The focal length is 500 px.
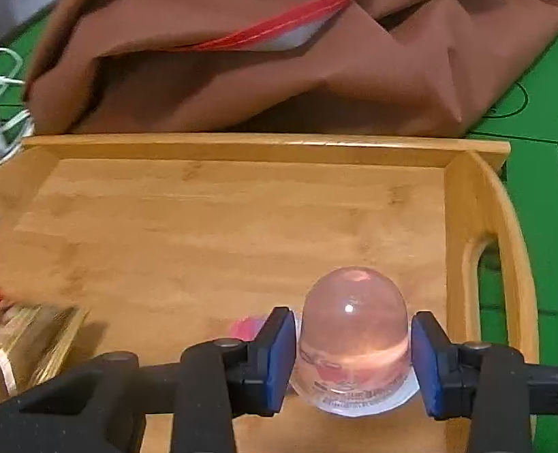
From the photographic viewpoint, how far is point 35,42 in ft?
2.066

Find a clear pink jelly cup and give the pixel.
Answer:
(353,329)

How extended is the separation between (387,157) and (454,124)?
48 millimetres

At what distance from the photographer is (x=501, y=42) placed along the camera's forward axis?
374 millimetres

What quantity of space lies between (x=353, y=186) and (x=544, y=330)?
14.6 centimetres

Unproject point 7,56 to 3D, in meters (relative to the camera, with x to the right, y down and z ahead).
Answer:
(-0.388, -0.228, 0.612)

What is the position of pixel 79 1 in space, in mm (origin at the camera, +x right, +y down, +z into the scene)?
(-164, -173, 353)

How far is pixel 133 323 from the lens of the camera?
26.7 centimetres

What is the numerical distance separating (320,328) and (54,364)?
0.163 meters

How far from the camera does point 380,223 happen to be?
29.2cm

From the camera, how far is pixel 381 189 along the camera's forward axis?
0.312 metres

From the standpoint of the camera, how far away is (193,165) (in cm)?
35.4

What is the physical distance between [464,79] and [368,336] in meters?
0.265

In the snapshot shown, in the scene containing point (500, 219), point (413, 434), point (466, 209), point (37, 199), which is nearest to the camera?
point (413, 434)

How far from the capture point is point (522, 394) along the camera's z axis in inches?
2.88

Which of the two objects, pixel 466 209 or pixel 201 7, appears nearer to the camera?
pixel 466 209

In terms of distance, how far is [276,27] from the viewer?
295 millimetres

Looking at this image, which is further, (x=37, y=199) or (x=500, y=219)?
(x=37, y=199)
